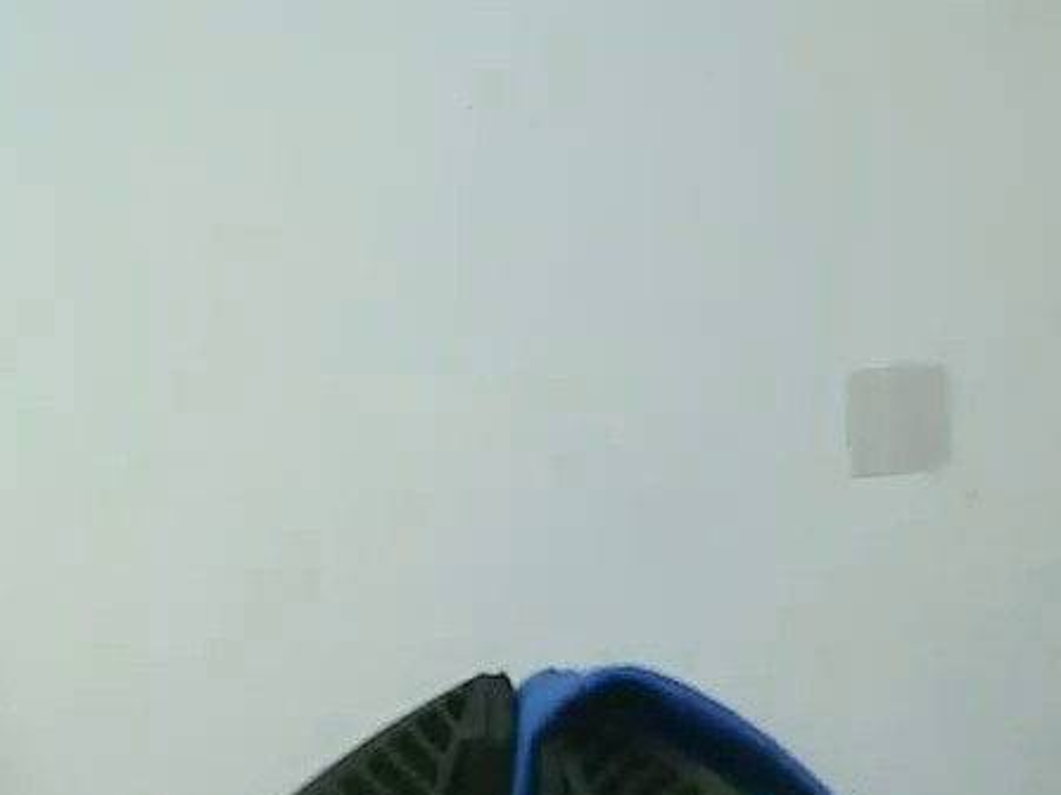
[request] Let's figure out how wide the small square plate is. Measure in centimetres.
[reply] 5.9 cm
